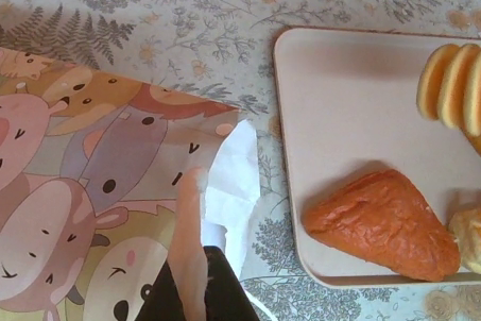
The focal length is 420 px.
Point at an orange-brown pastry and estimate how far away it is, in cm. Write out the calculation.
Position in the image: (376, 219)
Edges: (332, 196), (457, 245)
Size in pixels = √((457 - 332)² + (245 - 196)²) = 134 px
Real size ≈ 12.2 cm
Depth = focal length × real size / size in pixels = 420 × 12.2 / 134 = 38.2 cm
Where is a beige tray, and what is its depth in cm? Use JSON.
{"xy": [350, 118], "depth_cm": 43.9}
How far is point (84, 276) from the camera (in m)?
0.145
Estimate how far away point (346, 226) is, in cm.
35.8
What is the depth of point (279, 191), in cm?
39.9
